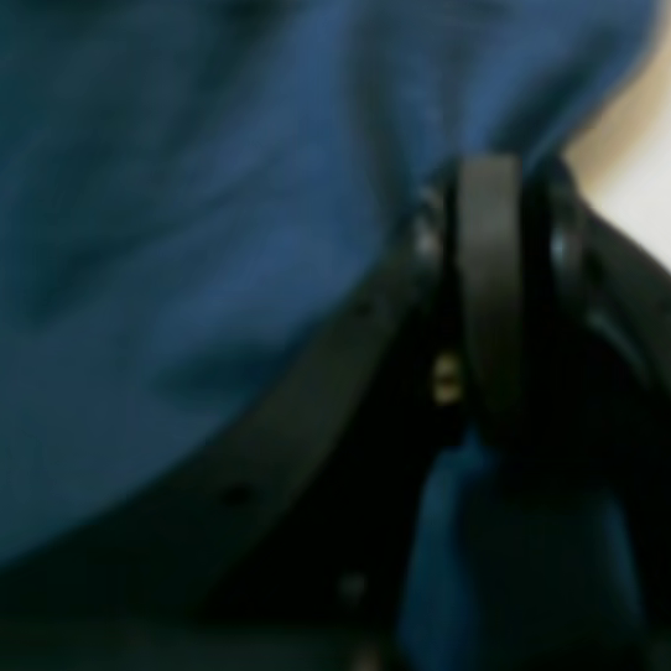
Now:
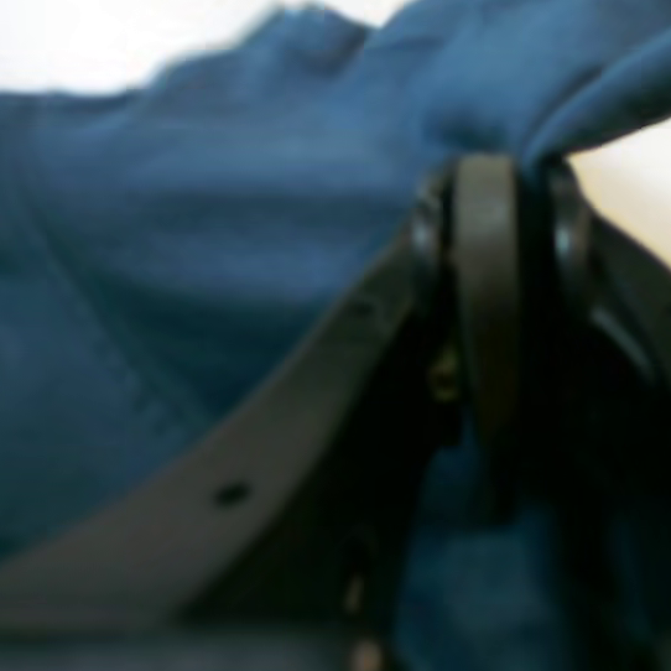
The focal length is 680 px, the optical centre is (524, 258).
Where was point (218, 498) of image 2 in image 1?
on the gripper
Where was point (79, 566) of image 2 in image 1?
on the gripper
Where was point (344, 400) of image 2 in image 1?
on the gripper
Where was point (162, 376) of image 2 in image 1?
out of view
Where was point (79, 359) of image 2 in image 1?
out of view
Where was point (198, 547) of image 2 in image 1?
on the gripper
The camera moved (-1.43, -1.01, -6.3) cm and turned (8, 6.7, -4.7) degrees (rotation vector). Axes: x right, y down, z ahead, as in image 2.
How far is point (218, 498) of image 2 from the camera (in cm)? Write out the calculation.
Same point in image 1: it moves with the camera, so can't triangulate
Depth: about 5.6 cm
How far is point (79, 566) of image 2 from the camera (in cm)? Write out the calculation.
Same point in image 1: it moves with the camera, so can't triangulate
Depth: about 4.8 cm
